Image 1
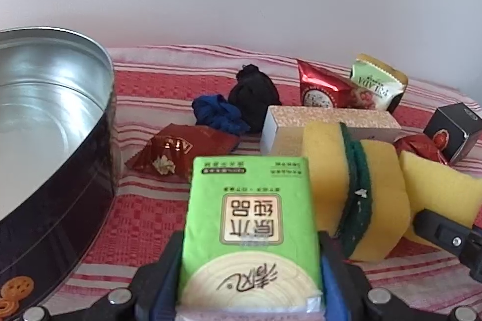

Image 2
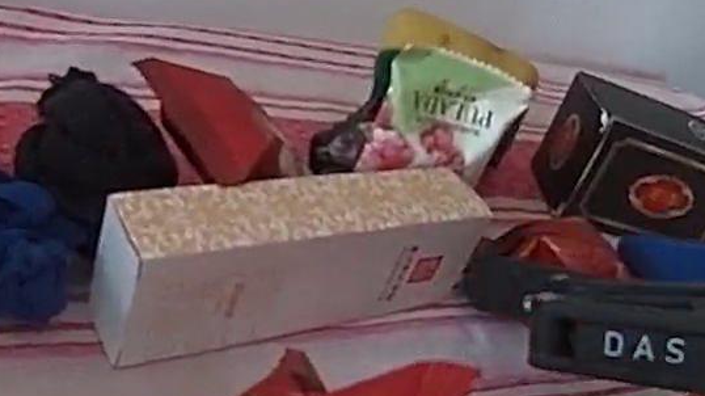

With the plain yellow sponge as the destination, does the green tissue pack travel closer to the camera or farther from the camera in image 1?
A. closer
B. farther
B.

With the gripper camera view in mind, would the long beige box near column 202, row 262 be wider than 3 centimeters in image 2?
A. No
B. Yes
B.

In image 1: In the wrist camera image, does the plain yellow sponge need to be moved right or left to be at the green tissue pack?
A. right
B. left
B.

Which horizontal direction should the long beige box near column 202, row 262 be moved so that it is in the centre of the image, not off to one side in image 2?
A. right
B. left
A.

